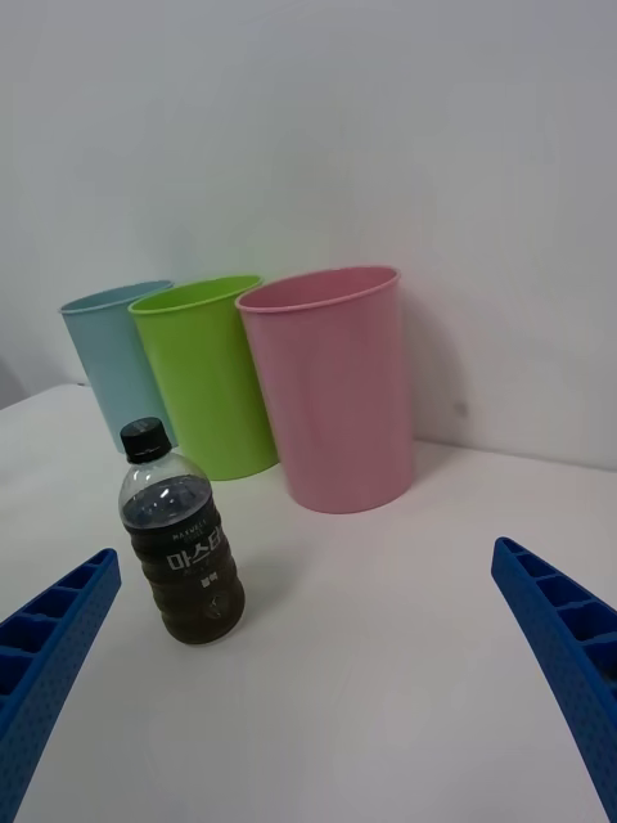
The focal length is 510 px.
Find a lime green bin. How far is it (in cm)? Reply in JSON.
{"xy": [198, 350], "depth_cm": 56.0}
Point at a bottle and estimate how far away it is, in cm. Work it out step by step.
Position in the image: (174, 524)
Edges: (133, 543), (219, 516)
Size in the image = √((219 - 133)² + (543 - 516)²) = 90 px
True size ≈ 6.4 cm
Distance = focal length · true size / size in the image = 510 · 6.4 / 90 = 36.3 cm
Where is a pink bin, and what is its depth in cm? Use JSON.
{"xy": [333, 373], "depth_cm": 46.1}
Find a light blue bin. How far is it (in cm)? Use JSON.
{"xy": [109, 347], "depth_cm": 66.9}
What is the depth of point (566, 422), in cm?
52.2
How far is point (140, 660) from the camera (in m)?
0.40
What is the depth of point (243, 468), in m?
0.63
